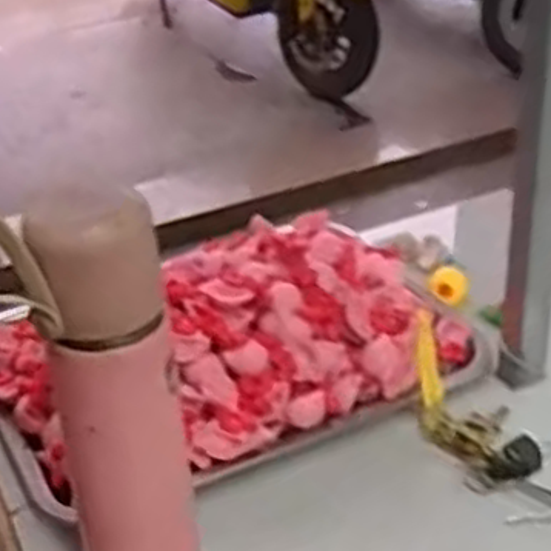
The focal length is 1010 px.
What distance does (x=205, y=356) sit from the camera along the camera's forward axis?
707 mm

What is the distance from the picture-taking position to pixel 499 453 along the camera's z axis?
0.668 meters

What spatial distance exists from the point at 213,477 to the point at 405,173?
6.443ft

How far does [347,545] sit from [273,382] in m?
0.132

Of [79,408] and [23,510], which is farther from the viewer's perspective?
[23,510]

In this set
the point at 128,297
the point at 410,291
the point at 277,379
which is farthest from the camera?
the point at 410,291

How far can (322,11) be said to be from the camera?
2863 mm

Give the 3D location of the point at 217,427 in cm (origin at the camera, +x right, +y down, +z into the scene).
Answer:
(-3.9, 10.2, 67.2)

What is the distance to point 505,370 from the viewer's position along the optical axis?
74.9 cm

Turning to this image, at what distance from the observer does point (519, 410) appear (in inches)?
28.49

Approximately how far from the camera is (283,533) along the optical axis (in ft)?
2.054

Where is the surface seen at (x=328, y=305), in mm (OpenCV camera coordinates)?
(39, 22, 738)

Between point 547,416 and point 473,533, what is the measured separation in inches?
5.06

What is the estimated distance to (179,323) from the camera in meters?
0.707

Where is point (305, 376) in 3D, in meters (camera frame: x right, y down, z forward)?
(0.021, 0.072, 0.714)

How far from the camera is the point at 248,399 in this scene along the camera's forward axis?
688mm

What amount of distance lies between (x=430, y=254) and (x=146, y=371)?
1.411ft

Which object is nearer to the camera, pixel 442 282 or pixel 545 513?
pixel 545 513

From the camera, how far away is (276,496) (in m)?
0.649

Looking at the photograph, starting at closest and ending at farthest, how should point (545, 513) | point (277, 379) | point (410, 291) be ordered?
point (545, 513) < point (277, 379) < point (410, 291)

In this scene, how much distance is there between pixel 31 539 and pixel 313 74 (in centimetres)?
243.2

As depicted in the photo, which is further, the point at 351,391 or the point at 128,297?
the point at 351,391

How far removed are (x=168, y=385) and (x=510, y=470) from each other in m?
0.262
